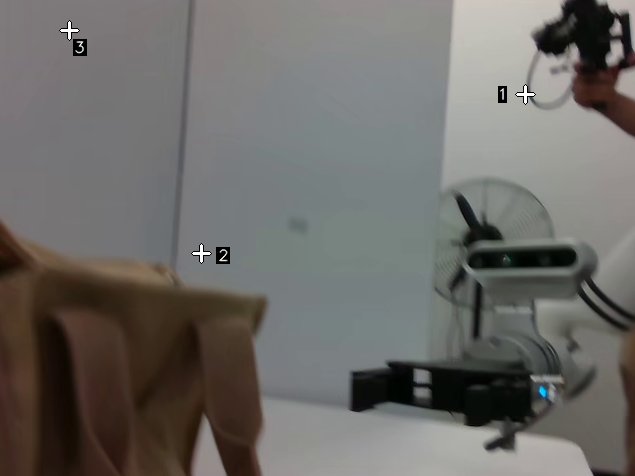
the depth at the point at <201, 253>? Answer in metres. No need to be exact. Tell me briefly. Around 0.98 meters.
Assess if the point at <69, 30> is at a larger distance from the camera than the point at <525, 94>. No.
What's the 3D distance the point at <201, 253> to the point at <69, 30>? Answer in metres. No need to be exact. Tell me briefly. Around 0.37 meters, point to point.
